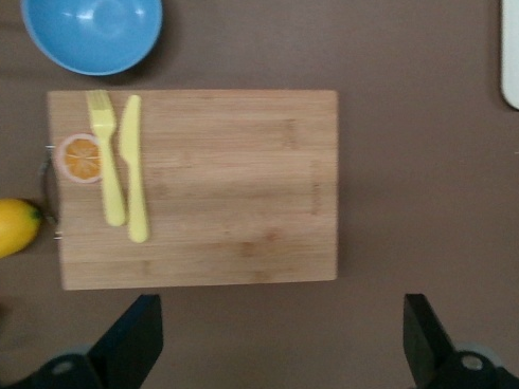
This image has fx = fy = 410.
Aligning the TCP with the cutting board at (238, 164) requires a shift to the left.
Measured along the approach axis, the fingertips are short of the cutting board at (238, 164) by 12.9 in.
